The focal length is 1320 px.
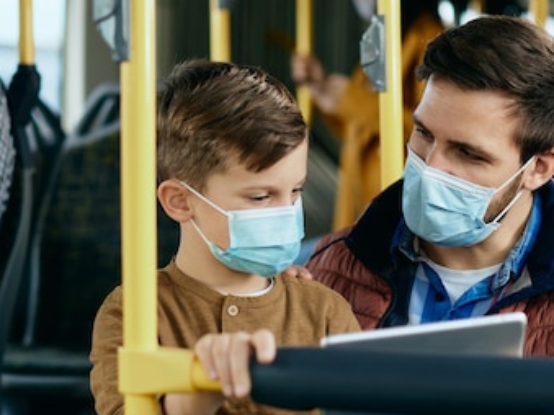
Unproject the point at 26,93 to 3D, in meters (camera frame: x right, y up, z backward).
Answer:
(-0.56, 0.26, -3.02)

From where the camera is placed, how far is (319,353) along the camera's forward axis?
1.38 metres

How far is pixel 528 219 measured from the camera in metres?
1.99

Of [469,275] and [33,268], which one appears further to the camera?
[33,268]

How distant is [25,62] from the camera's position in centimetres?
305

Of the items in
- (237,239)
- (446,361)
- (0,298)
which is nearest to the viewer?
(446,361)

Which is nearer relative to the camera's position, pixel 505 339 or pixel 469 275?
pixel 505 339

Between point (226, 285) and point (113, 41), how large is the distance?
456 mm

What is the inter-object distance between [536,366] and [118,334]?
0.60 m

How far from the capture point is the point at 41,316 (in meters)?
4.24

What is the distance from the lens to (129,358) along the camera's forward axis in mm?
1502

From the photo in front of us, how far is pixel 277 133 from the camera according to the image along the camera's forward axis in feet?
5.90

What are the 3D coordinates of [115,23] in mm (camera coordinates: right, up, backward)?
(-187, 213, -1537)

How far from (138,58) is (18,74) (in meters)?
1.60

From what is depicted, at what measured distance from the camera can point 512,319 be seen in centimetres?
136

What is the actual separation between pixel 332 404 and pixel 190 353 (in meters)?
0.19

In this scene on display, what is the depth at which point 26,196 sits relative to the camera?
2994 mm

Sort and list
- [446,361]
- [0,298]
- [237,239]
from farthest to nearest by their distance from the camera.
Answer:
[0,298], [237,239], [446,361]

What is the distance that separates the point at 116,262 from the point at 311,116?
1.51 m

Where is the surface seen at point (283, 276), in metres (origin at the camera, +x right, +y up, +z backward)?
(0.01, -0.10, -1.93)

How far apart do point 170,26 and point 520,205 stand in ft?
18.1

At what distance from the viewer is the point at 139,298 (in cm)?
151

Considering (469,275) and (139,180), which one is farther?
(469,275)
